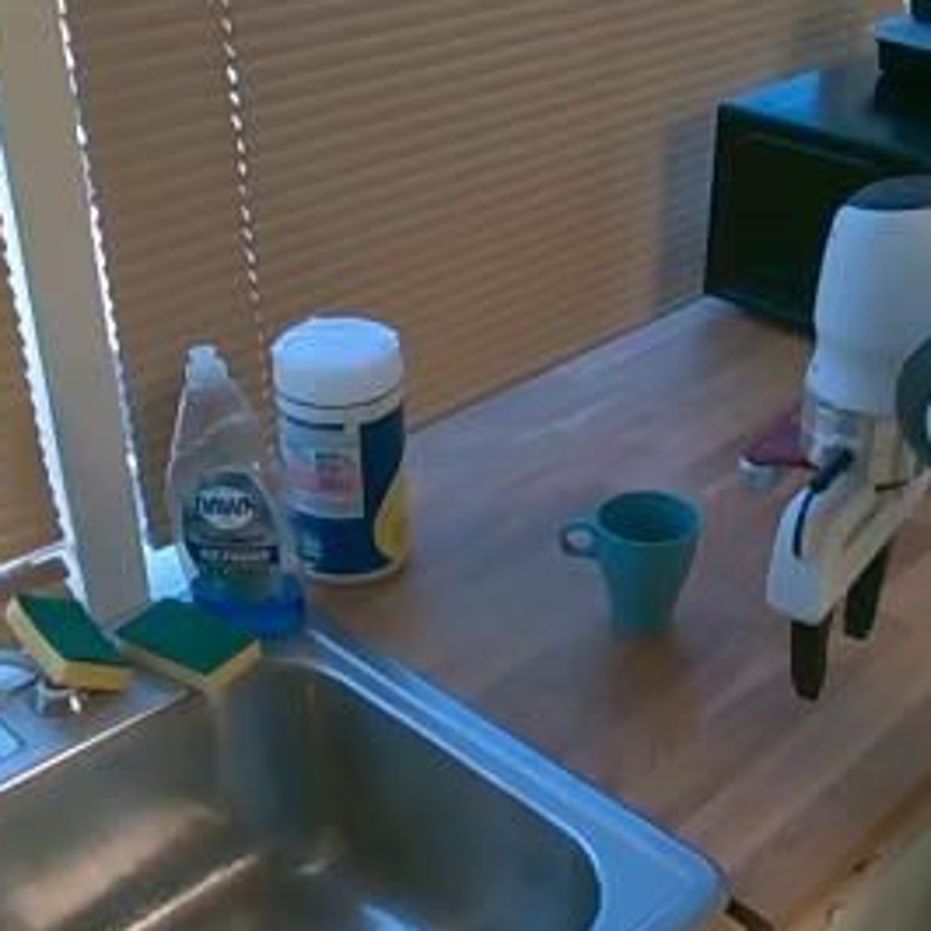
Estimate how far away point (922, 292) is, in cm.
80.9
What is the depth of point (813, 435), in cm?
88.6
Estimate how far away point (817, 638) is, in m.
0.928
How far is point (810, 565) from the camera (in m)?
0.856
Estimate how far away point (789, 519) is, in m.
0.859
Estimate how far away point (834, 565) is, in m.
0.874
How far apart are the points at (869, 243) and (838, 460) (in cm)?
13.7
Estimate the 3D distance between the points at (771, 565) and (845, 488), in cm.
6.6
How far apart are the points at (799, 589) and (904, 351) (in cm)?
15.6
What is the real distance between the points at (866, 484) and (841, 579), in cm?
6.3
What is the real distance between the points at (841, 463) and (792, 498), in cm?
3.8
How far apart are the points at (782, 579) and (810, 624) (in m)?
0.069
